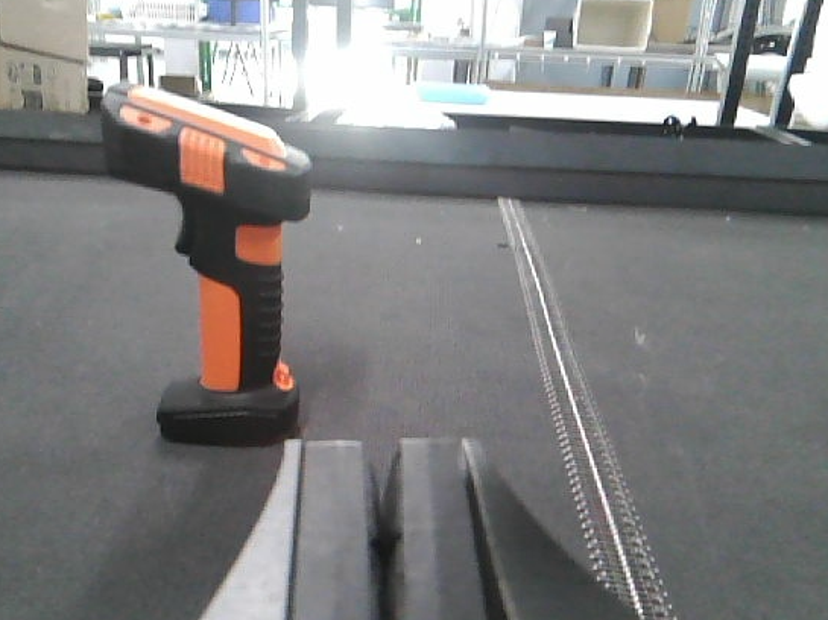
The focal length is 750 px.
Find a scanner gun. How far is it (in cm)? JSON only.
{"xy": [231, 256], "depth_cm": 38.9}
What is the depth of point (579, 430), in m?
0.45
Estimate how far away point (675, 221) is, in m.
0.90
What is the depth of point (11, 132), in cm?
100.9
